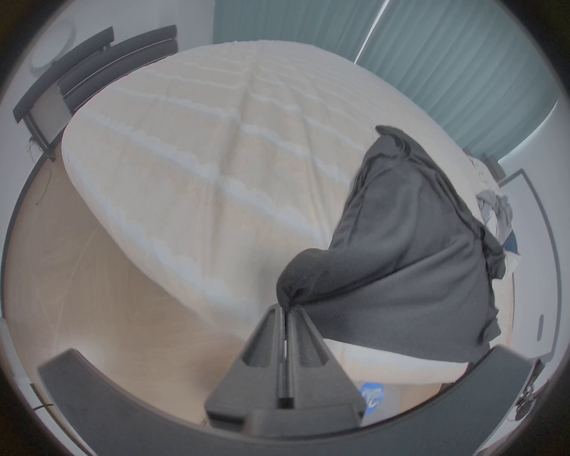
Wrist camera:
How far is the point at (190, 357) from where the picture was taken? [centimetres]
35.9 centimeters
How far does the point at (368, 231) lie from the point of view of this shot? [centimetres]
13.5 centimeters
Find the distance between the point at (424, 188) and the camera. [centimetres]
18.0 centimeters
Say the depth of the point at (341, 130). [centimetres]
19.0 centimeters
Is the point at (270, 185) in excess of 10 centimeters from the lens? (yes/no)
yes
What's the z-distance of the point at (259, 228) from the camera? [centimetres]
11.5 centimeters
